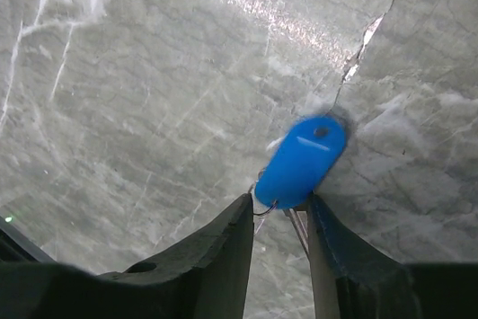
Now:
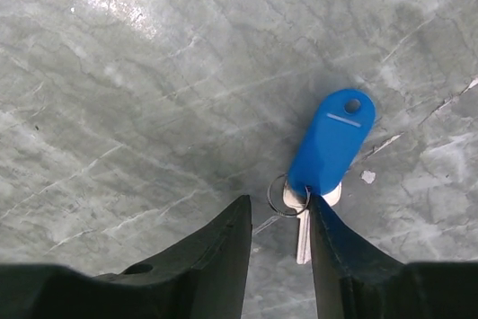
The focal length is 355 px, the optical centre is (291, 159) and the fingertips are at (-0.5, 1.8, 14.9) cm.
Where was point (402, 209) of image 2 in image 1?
[373, 200]
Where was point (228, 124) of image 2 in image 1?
[193, 144]
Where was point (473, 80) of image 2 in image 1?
[365, 34]
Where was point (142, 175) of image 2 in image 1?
[169, 192]
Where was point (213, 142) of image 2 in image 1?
[192, 160]
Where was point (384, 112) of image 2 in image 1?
[293, 101]
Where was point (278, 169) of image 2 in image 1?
[242, 174]
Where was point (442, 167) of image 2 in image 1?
[391, 143]
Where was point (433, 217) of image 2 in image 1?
[418, 206]
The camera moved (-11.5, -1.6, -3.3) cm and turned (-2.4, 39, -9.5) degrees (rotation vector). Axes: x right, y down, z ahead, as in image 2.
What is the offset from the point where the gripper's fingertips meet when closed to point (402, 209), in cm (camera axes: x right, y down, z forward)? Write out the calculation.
Match in image 1: (373, 200)
Lens distortion: small
With the camera's turn undone = (373, 200) rotated by (2.4, -39, 9.5) degrees = (111, 180)
Disparity in x = 111 - 402 = -291 px
Pixels from centre = 111 - 291 = -180 px
Depth = (focal length * move right - pixels from centre * move ahead) / disparity = (355 * (-11.5) - (-180) * (-3.3)) / (-291) = (-4082.5 - 594) / (-291) = -4676.5 / (-291) = 16.1 cm
Right of the camera = (x - centre x) * depth / focal length = (402 - 291) * 16.1 / 355 = 5.0 cm
Down from the camera = (y - centre y) * depth / focal length = (209 - 159) * 16.1 / 355 = 2.3 cm
Offset = (right, down, depth) - fingertips = (5.0, 2.3, 16.1) - (-0.5, 1.8, 14.9) = (5.5, 0.5, 1.2) cm
Would closing now pinch that exact spot? no
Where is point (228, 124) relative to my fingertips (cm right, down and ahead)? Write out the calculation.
Match in image 1: (193, 144)
Lens distortion: small
With the camera's turn undone = (193, 144) rotated by (2.4, -39, 9.5) degrees = (-195, 57)
Disparity in x = -195 - 228 = -423 px
Pixels from centre = -195 - 291 = -486 px
Depth = (focal length * move right - pixels from centre * move ahead) / disparity = (355 * (-11.5) - (-486) * (-3.3)) / (-423) = (-4082.5 - 1603.8) / (-423) = -5686.3 / (-423) = 13.4 cm
Right of the camera = (x - centre x) * depth / focal length = (228 - 291) * 13.4 / 355 = -2.4 cm
Down from the camera = (y - centre y) * depth / focal length = (124 - 159) * 13.4 / 355 = -1.3 cm
Offset = (right, down, depth) - fingertips = (-2.4, -1.3, 13.4) - (-0.5, 1.8, 14.9) = (-1.9, -3.1, -1.5) cm
Would closing now pinch that exact spot? no
